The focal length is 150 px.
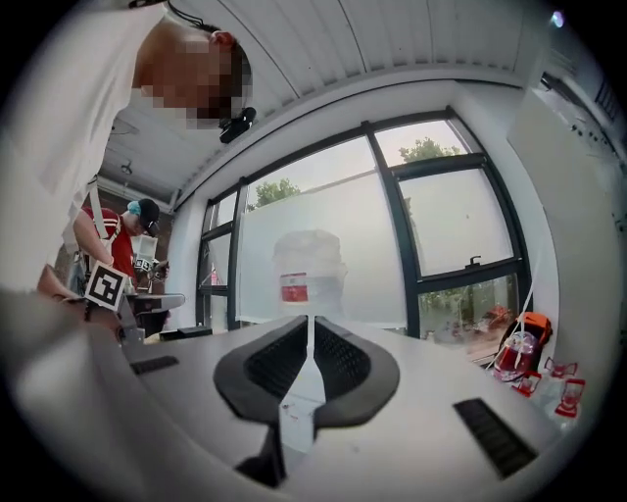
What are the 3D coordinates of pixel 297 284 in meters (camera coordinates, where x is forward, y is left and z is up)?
(0.497, 0.057, -0.126)

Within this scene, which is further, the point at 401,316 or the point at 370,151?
the point at 370,151

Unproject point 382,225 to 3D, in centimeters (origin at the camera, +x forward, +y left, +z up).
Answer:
(100.7, -49.6, 16.0)

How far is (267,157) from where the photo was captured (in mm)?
1557

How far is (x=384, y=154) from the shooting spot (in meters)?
1.084

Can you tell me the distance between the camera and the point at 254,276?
147.6cm

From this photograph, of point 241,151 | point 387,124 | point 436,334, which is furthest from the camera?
point 241,151

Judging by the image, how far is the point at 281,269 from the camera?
0.547 meters

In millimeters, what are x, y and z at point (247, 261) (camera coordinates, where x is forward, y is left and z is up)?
(1561, 743, -147)

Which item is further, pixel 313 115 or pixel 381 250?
pixel 313 115

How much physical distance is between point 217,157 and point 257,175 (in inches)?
24.17

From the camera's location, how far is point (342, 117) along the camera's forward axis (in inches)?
43.57

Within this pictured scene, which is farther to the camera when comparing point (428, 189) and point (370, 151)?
point (370, 151)

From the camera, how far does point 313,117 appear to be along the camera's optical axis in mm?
1110

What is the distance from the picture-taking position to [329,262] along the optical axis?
50.8 cm

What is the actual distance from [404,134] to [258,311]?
7.237 ft

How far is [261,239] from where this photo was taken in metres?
1.527

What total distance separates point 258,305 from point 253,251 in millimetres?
574

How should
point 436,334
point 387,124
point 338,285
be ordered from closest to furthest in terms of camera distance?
point 338,285, point 436,334, point 387,124

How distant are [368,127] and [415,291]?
1.425m

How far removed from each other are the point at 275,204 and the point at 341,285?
128.3cm

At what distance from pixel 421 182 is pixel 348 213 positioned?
1.987 feet

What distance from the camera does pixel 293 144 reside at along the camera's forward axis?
4.637 feet
